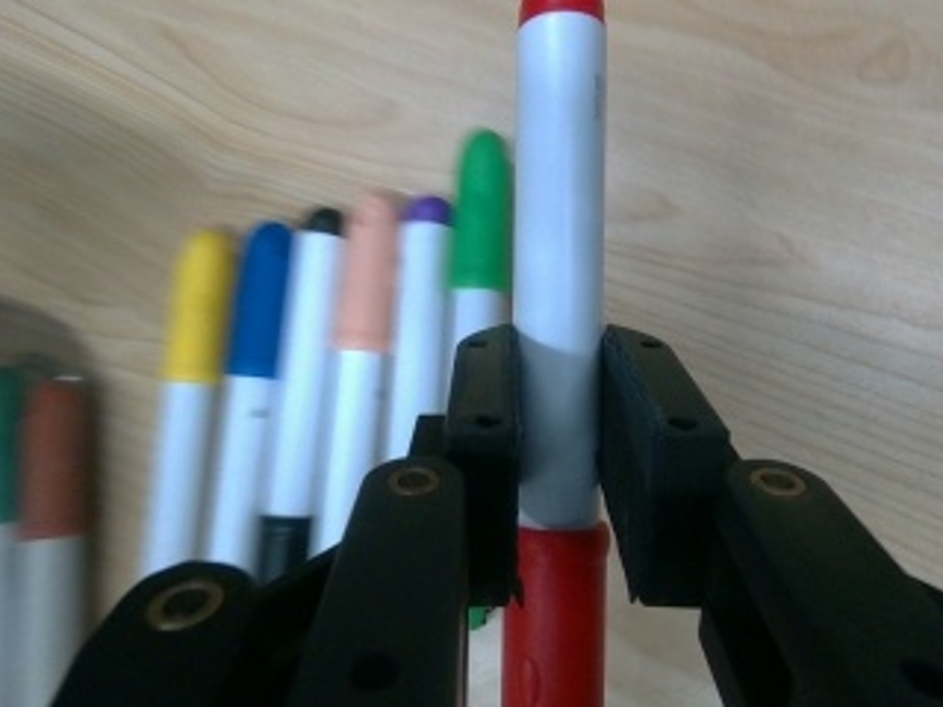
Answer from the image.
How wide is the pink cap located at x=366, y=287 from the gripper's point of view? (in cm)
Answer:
1.5 cm
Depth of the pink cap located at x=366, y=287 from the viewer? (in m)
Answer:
0.181 m
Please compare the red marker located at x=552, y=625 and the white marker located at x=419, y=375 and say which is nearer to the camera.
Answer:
the red marker
